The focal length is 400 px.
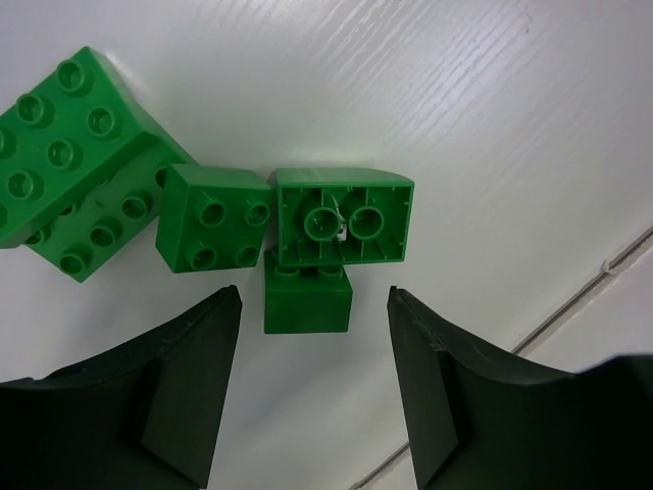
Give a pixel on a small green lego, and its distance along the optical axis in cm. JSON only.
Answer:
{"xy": [307, 298], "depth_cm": 14.0}

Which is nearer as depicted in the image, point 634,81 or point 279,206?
point 279,206

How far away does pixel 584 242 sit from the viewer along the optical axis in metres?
0.191

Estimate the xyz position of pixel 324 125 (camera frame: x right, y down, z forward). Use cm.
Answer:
(-0.2, -4.4, 14.6)

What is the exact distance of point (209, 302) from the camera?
0.406 ft

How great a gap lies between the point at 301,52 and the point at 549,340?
0.187 m

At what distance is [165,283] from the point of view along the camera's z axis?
0.162 metres

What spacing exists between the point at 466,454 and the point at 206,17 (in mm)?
137

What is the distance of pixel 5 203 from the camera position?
122mm

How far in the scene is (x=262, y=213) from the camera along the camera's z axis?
13.5cm

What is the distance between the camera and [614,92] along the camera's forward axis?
160mm

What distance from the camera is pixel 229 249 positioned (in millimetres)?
134

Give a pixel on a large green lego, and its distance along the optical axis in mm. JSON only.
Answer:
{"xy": [71, 142], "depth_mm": 116}

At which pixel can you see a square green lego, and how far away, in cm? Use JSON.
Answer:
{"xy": [213, 232], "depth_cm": 12.8}

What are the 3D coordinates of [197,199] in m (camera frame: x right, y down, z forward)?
(-0.040, -0.014, 0.121)

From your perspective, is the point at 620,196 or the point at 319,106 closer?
the point at 319,106

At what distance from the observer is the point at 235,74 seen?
133 mm

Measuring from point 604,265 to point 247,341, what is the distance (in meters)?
0.180

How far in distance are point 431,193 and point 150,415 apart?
0.129 meters

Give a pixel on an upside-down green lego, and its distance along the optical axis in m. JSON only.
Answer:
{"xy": [344, 217], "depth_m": 0.141}
